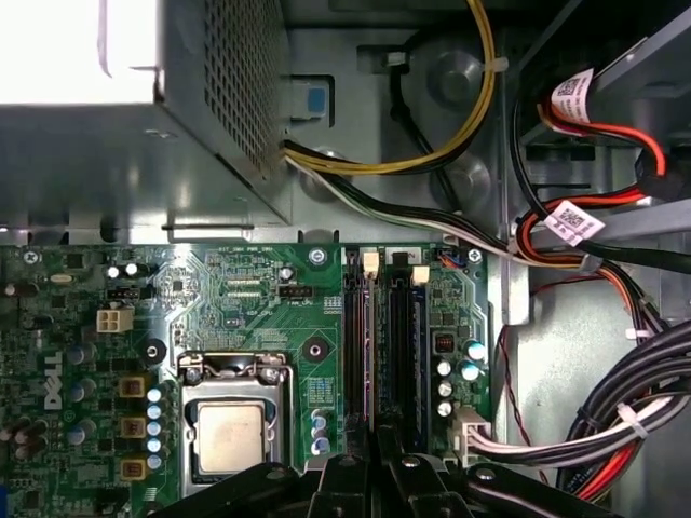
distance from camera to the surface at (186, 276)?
19.7cm
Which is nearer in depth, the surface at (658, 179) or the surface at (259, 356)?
the surface at (658, 179)
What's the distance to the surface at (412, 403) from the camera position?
18.3cm
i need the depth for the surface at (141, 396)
18.8cm
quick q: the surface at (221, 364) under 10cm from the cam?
no
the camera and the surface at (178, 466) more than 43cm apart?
no
